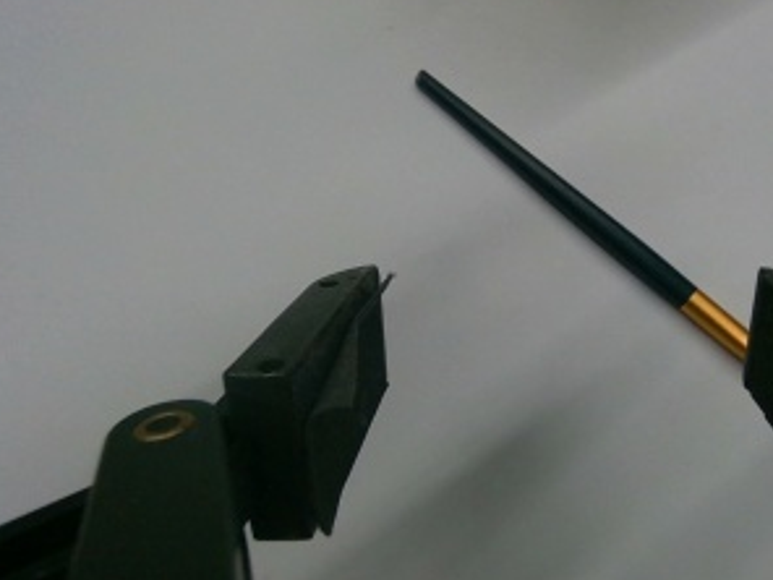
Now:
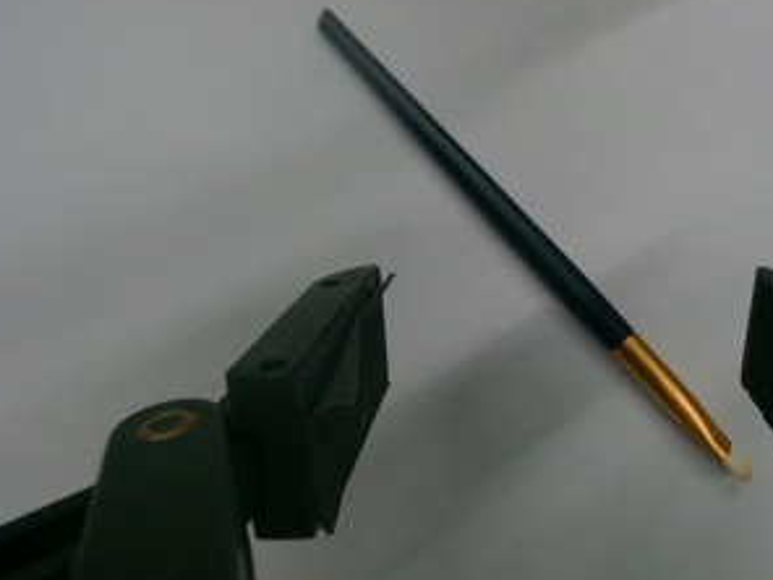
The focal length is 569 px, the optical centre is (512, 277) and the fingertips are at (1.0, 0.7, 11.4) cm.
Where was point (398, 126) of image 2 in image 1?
[486, 153]
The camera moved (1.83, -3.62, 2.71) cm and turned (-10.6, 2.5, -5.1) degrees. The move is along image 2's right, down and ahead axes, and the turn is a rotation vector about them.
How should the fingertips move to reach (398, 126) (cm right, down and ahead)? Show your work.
In image 1: (486, 153)
Lens distortion: small
With the camera's turn undone = (486, 153) rotated by (10.6, -2.5, 5.1) degrees = (475, 33)
Parallax in y = 33 - 126 = -93 px
Pixels from centre = 33 - 277 = -244 px
Depth = (focal length · move down - pixels from centre · move ahead) / parallax = (569 · (-3.62) - (-244) · 2.71) / (-93) = (-2059.78 - (-661.24)) / (-93) = -1398.54 / (-93) = 15.0 cm
Right of the camera = (x - centre x) · depth / focal length = (398 - 512) · 15.0 / 569 = -3.0 cm
Down from the camera = (y - centre y) · depth / focal length = (126 - 277) · 15.0 / 569 = -4.0 cm
From the fingertips = (right, down, depth) - fingertips = (-3.0, -4.0, 15.0) - (1.0, 0.7, 11.4) = (-4.0, -4.7, 3.6) cm
Between the fingers? no
